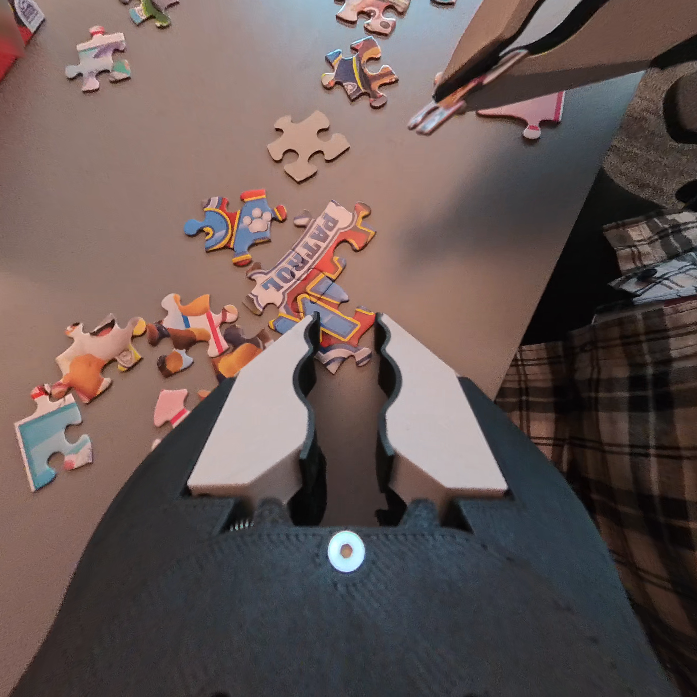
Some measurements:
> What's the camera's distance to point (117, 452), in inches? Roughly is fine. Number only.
6
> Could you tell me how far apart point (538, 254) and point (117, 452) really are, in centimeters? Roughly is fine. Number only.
24
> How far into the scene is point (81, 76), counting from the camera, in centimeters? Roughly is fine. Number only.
19
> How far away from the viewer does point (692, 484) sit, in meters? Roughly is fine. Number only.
0.15
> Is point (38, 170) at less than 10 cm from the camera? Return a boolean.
False
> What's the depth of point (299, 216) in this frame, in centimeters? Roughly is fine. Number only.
17
